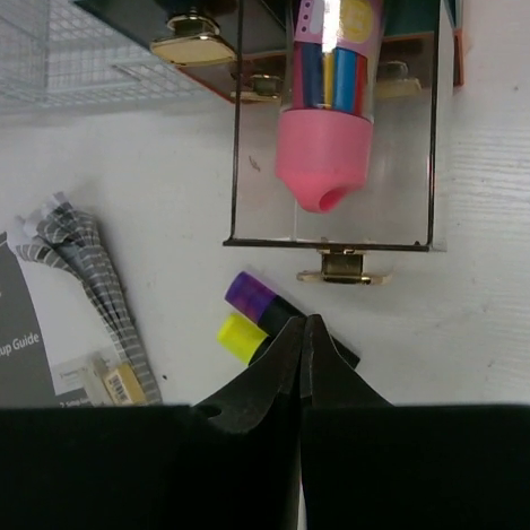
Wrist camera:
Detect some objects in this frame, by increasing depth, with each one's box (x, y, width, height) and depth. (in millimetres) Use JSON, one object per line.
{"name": "purple and black marker", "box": [225, 272, 135, 96], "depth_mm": 313}
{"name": "yellow and black marker", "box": [217, 313, 56, 52], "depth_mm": 319}
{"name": "gray striped cloth", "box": [11, 193, 151, 212], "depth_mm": 333}

